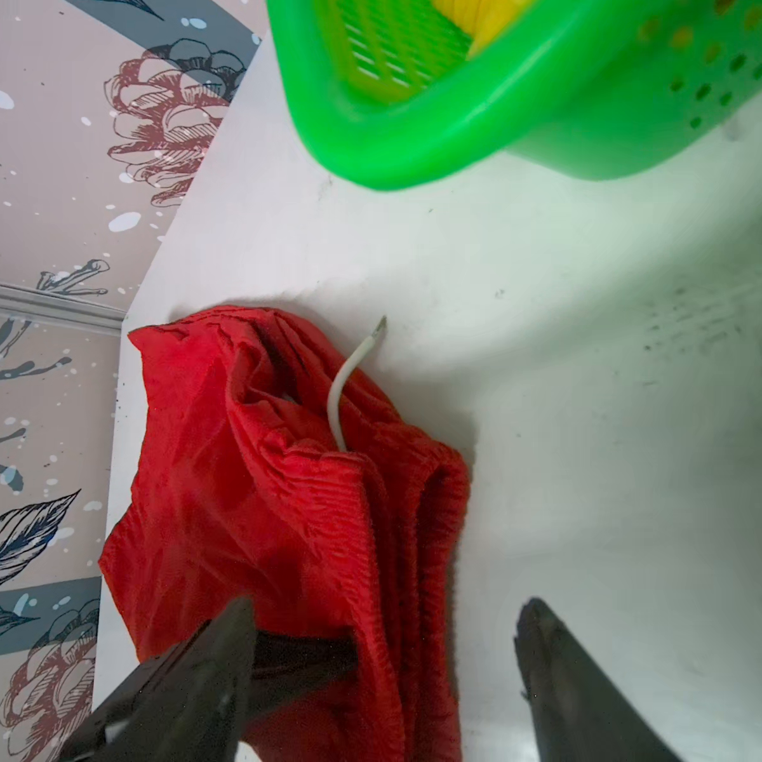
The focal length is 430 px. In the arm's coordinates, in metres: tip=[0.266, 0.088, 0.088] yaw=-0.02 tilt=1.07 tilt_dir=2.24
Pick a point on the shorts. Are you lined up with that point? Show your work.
Shorts: pixel (273, 475)
Spot straight below the gripper: (555, 579)
Offset right in the picture ≈ -0.082 m
Offset up in the picture ≈ 0.033 m
Picture right, in the arm's axes = (cos(yaw), sin(yaw)) = (cos(-0.02), sin(-0.02)) = (1.000, -0.020)
Picture up, in the arm's axes = (-sin(yaw), cos(yaw)) = (0.020, 1.000)
Move = offset right · picture right + offset up · picture up = -0.082 · (1.000, -0.020) + 0.033 · (0.020, 1.000) = (-0.081, 0.035) m
Goal = tip + move = (0.266, 0.088) + (-0.081, 0.035) = (0.185, 0.123) m
Length of the move = √((-0.081)² + 0.035²) = 0.088 m
Lined up (within 0.02 m)? 0.088 ≥ 0.02, so no
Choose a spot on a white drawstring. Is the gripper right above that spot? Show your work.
White drawstring: pixel (334, 398)
Spot straight below the gripper: (555, 579)
Offset right in the picture ≈ -0.081 m
Offset up in the picture ≈ 0.067 m
Picture right, in the arm's axes = (cos(yaw), sin(yaw)) = (cos(-0.02), sin(-0.02)) = (1.000, -0.020)
Picture up, in the arm's axes = (-sin(yaw), cos(yaw)) = (0.020, 1.000)
Move = offset right · picture right + offset up · picture up = -0.081 · (1.000, -0.020) + 0.067 · (0.020, 1.000) = (-0.080, 0.069) m
Goal = tip + move = (0.266, 0.088) + (-0.080, 0.069) = (0.186, 0.157) m
Length of the move = √((-0.080)² + 0.069²) = 0.106 m
Lined up (within 0.02 m)? 0.106 ≥ 0.02, so no
